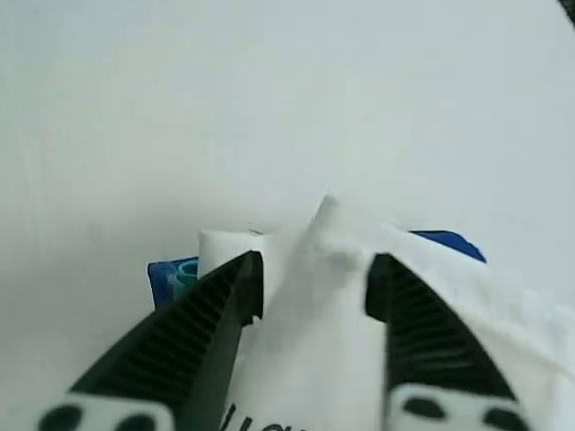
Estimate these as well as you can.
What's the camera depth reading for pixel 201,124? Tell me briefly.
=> Somewhere near 272 millimeters.
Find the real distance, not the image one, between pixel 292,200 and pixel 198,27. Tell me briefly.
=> Just about 130 millimeters.
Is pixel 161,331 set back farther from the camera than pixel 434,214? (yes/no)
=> no
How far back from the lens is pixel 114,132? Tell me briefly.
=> The camera is 262 millimeters from pixel 114,132.
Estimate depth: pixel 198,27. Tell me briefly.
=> Looks like 292 millimeters.
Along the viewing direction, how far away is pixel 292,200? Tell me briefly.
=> 265 millimeters, roughly.
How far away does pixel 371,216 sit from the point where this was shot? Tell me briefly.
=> Looks like 269 millimeters.
